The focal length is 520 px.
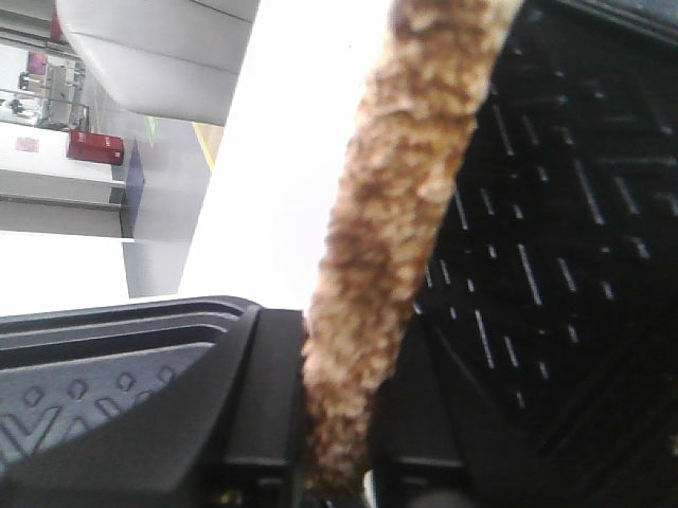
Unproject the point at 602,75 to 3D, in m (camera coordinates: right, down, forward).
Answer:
(0.064, -0.038, 0.128)

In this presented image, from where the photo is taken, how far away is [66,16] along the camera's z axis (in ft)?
3.514

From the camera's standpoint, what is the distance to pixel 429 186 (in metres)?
0.076

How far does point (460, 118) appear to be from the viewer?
2.84 inches

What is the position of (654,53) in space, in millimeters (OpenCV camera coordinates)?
(70, -40, 117)

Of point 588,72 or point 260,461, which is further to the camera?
point 588,72

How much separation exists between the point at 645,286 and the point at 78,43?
121.7 cm

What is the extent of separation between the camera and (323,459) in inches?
3.71

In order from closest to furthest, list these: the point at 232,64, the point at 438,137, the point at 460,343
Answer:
the point at 438,137
the point at 460,343
the point at 232,64

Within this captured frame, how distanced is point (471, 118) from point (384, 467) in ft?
0.167

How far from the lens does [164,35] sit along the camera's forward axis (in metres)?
1.138

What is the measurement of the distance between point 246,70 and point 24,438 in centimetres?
41.1

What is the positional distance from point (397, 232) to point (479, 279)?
0.086 metres

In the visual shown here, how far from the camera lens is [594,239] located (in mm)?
125

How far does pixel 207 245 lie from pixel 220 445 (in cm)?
50.5

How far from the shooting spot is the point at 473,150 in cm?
16.5

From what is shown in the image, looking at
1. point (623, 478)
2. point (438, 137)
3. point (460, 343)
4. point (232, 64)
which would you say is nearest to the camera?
point (438, 137)

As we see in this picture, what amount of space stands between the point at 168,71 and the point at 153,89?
0.059 metres

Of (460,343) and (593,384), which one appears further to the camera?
(460,343)

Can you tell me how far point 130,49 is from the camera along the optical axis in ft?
3.686

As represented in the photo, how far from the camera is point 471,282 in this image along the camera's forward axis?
15.8 cm

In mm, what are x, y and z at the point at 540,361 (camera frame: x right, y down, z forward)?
(51, 34, 134)

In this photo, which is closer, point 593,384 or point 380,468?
point 380,468
